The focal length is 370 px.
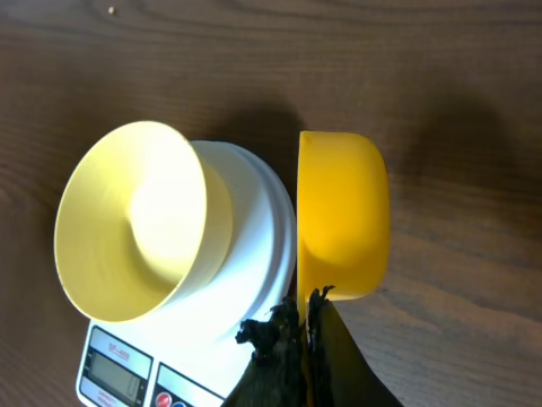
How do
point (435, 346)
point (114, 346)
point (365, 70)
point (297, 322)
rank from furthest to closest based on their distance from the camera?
1. point (114, 346)
2. point (365, 70)
3. point (435, 346)
4. point (297, 322)

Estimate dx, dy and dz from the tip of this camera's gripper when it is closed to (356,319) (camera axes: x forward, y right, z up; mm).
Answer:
(131, 48, -38)

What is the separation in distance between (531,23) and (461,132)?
81 millimetres

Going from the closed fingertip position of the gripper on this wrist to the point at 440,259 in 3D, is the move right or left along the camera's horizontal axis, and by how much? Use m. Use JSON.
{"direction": "right", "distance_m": 0.095}

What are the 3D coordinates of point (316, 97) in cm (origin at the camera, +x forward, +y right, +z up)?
(27.4, 3.5, 7.9)

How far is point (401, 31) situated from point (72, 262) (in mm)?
271

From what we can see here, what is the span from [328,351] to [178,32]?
0.364 meters

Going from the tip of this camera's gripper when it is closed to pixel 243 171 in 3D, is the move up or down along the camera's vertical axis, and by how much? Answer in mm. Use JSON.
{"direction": "up", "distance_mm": 55}

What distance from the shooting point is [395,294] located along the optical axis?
218 millimetres

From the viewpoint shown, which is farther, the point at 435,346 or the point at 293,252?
the point at 293,252

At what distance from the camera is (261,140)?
0.944 ft

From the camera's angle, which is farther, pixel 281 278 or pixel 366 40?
pixel 366 40

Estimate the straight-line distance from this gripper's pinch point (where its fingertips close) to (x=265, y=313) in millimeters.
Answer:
141

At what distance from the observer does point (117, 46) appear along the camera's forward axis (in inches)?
15.68

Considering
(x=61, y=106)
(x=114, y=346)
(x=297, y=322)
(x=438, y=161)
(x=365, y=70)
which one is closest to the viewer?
(x=297, y=322)

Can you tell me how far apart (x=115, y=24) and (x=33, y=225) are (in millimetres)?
233

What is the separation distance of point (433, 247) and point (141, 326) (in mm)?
209

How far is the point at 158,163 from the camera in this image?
251 millimetres

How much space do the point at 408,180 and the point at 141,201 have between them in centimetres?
18.4

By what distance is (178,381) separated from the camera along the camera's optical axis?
0.250 metres

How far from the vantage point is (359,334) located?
22.3 centimetres

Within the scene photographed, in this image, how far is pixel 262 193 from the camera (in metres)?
0.233

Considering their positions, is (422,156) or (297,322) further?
(422,156)

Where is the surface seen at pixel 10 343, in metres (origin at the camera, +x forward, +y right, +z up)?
(0.370, -0.252, -0.135)

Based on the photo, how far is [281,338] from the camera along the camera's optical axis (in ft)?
0.259

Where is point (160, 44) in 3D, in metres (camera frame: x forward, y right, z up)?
(0.368, -0.108, 0.157)

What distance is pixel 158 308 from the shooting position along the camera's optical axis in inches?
7.47
